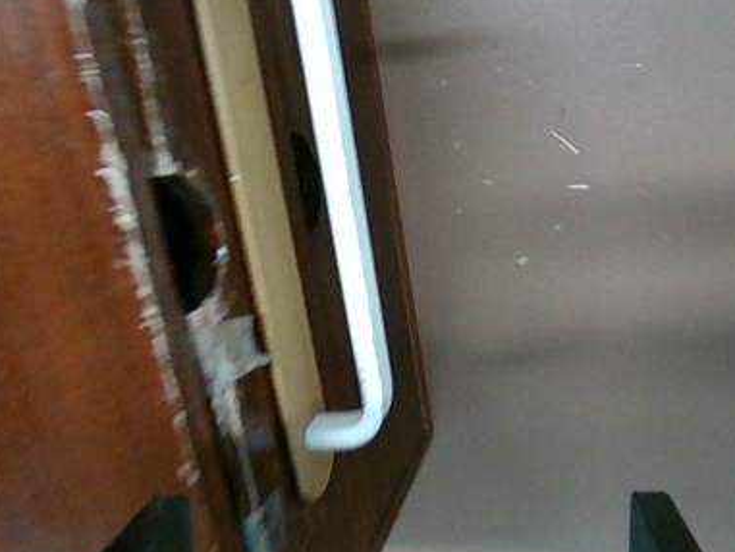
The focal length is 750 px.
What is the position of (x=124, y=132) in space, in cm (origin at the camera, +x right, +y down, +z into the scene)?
(-5.8, -3.5, 18.8)

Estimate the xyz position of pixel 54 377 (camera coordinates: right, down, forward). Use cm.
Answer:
(-8.4, 2.7, 21.6)

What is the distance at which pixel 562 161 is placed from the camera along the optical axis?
14.03 inches

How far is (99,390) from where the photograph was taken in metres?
0.21

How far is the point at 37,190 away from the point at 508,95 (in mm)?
228

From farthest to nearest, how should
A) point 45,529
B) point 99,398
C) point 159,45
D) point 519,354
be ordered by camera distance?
1. point 519,354
2. point 45,529
3. point 99,398
4. point 159,45

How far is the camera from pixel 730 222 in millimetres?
340

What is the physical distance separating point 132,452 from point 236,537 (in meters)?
0.04

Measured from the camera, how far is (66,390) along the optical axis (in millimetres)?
216

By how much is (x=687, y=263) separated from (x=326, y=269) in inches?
7.71

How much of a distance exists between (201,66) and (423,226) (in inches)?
7.96

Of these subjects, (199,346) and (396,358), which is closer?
(199,346)

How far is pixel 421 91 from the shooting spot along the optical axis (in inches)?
14.49

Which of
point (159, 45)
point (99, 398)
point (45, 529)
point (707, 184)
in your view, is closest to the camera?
point (159, 45)

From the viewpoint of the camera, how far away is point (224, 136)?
0.21m

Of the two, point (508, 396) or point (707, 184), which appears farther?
point (508, 396)

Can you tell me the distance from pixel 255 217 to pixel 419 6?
18.4cm

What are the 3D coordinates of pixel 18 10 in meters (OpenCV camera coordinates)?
(-0.081, -0.062, 0.181)

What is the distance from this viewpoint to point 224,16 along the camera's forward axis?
0.21 meters

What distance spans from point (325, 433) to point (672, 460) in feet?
0.78

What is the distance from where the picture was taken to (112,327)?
0.20m

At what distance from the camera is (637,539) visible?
5.50 inches

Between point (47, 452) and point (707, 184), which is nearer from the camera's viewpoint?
point (47, 452)
